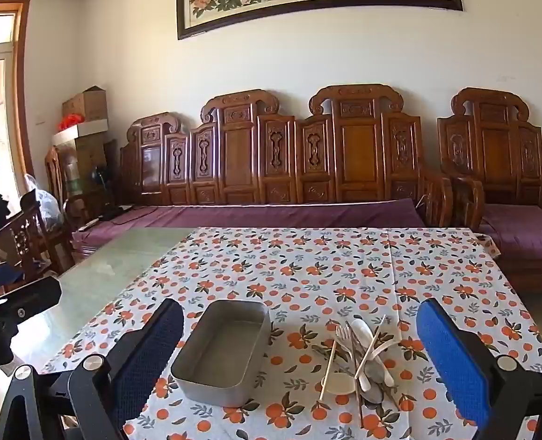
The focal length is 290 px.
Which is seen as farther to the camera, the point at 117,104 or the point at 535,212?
the point at 117,104

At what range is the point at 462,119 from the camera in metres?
1.25

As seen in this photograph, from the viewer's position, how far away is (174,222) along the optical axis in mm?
1540

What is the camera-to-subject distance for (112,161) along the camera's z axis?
209.0cm

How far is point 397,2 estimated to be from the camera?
3.824 feet

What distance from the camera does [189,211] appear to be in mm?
1712

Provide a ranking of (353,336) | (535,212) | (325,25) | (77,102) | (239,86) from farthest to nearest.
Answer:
(77,102), (239,86), (325,25), (535,212), (353,336)

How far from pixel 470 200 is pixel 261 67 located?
1365 mm

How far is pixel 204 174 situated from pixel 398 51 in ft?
4.59

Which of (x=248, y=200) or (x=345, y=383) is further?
(x=248, y=200)

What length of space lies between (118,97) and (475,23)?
2.59 metres

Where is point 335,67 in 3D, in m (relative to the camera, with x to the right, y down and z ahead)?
(0.348, -0.873, 1.445)

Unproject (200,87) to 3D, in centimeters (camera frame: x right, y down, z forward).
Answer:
(-48.2, -87.6, 173.5)

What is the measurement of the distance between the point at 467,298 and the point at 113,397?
65.3cm

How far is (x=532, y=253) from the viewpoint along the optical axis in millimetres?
750

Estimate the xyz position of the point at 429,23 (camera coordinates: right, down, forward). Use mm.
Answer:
(862, -1129, 1166)

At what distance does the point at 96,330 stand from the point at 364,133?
1.48 meters

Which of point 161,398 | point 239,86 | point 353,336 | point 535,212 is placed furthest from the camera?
point 239,86

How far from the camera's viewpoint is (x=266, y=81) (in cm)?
159.9

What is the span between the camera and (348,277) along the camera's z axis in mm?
663

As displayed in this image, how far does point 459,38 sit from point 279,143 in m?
1.26

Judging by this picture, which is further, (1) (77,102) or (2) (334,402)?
(1) (77,102)

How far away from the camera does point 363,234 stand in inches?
34.65
